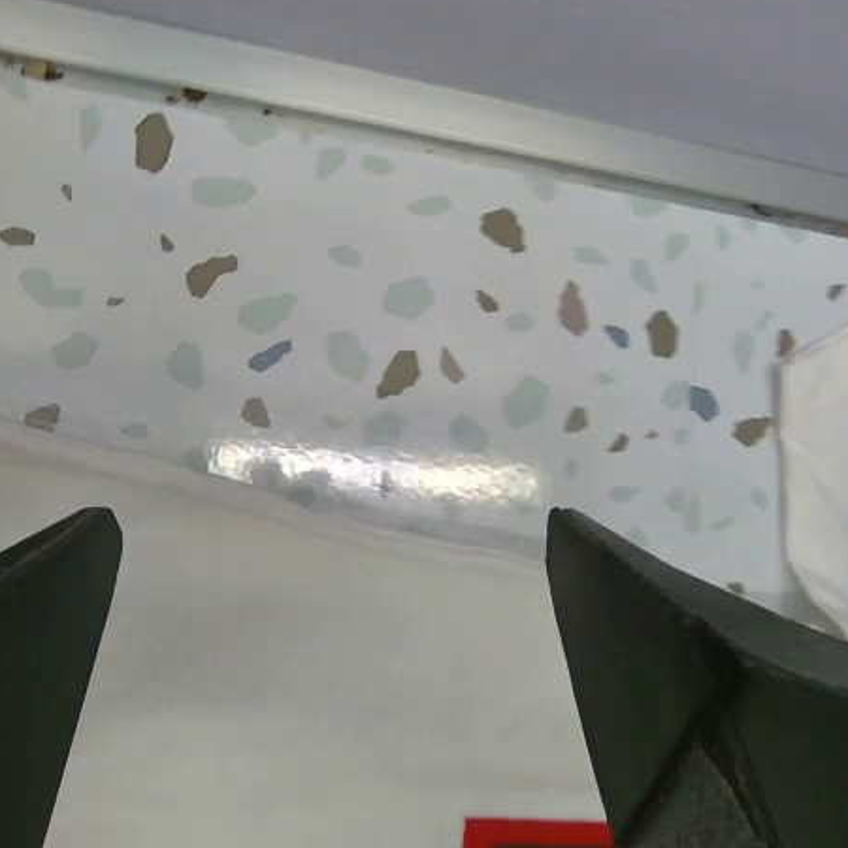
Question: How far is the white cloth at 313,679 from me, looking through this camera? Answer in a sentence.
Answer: From where the picture was taken, the white cloth at 313,679 is about 247mm away.

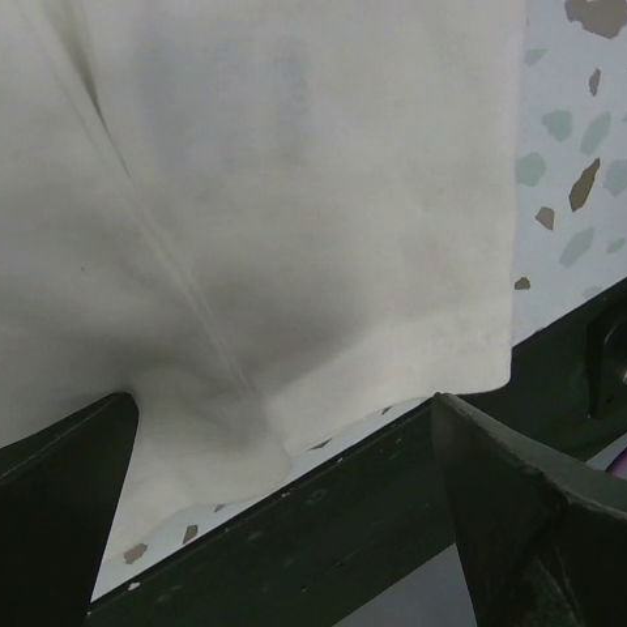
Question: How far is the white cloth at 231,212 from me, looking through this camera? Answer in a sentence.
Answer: From where the picture was taken, the white cloth is about 137mm away.

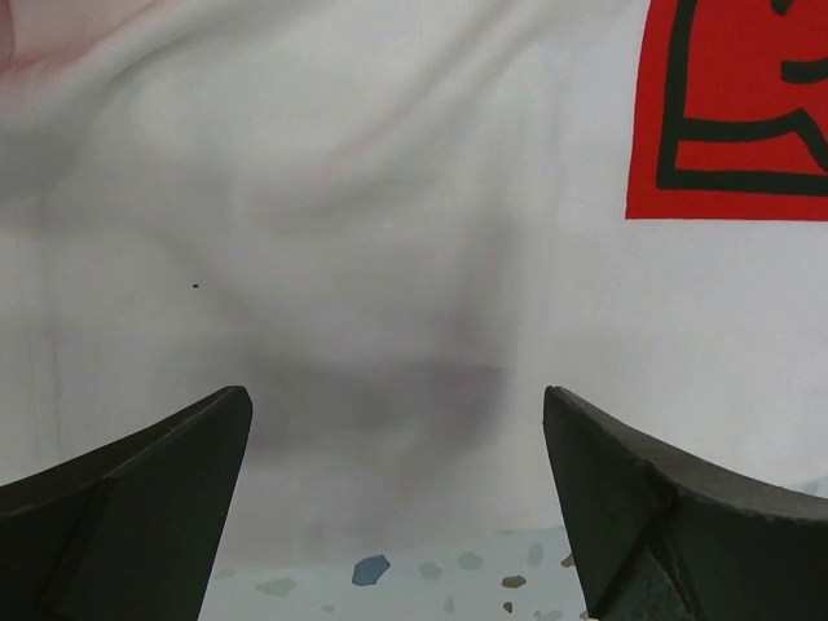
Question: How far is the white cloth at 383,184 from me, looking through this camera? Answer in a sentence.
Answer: From where the picture was taken, the white cloth is about 159mm away.

